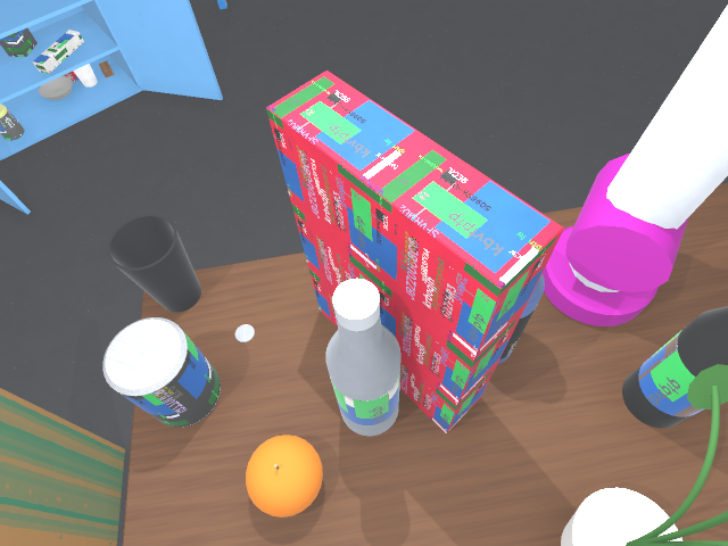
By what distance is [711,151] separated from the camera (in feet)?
1.157

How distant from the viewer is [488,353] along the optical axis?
354 mm

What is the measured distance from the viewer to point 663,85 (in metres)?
1.789

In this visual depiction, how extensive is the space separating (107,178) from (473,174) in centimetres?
169.5

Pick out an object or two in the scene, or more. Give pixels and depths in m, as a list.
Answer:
- box [410,238]: 0.287 m
- cup [148,247]: 0.549 m
- can [162,372]: 0.424 m
- bottle [363,360]: 0.356 m

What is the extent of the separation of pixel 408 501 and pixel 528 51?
1912mm

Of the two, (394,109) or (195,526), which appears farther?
(394,109)

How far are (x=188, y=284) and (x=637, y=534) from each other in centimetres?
47.6

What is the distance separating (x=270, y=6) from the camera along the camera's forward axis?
2.179 m

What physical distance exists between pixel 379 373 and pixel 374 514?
0.172 m

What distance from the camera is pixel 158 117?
1827 millimetres

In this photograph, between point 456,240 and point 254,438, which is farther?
point 254,438

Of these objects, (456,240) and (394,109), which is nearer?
(456,240)

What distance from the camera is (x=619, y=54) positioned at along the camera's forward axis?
6.217ft

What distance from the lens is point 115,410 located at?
125.2 centimetres

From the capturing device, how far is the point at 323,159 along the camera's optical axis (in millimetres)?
310

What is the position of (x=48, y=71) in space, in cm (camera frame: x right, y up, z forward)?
(-106.8, 68.3, 167.8)

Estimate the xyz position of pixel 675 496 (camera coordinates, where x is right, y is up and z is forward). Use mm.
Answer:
(285, -205, 455)
